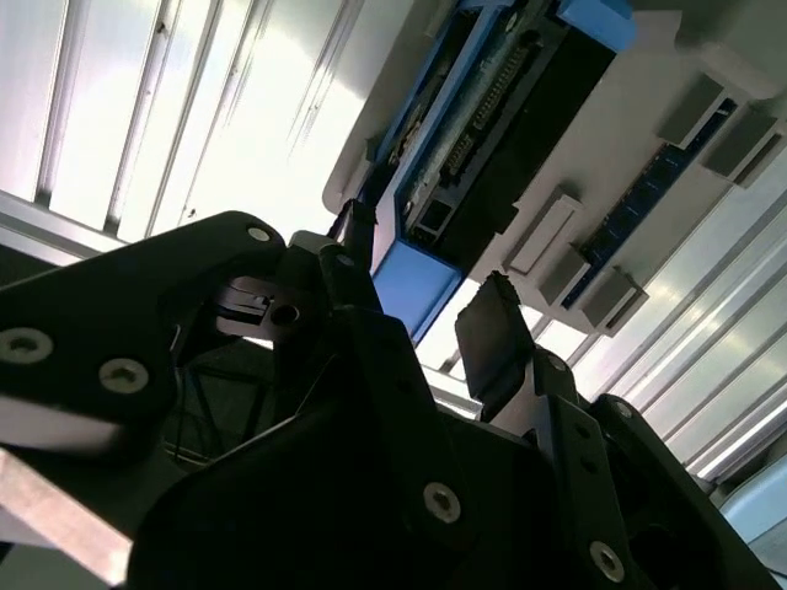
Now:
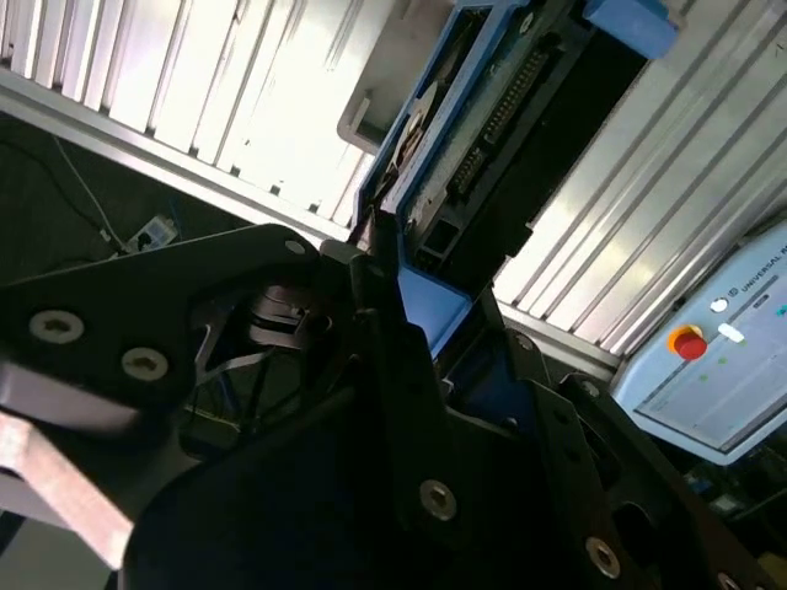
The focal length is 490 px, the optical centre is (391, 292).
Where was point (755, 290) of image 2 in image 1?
out of view
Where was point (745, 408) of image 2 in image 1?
out of view
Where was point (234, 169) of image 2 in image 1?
hidden
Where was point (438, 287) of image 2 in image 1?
moved
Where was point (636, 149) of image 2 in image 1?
[769, 222]
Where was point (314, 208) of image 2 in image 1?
hidden
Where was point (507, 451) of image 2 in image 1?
on the gripper
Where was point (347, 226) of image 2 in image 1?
hidden
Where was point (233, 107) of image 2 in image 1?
[165, 165]
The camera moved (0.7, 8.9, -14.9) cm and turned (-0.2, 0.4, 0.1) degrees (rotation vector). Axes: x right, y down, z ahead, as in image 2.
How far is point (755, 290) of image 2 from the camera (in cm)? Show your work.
Same point in image 1: out of view, so can't triangulate
Depth by eye ≈ 49.7 cm
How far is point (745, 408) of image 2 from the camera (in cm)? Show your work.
Same point in image 1: out of view, so can't triangulate
Depth by eye ≈ 58.1 cm
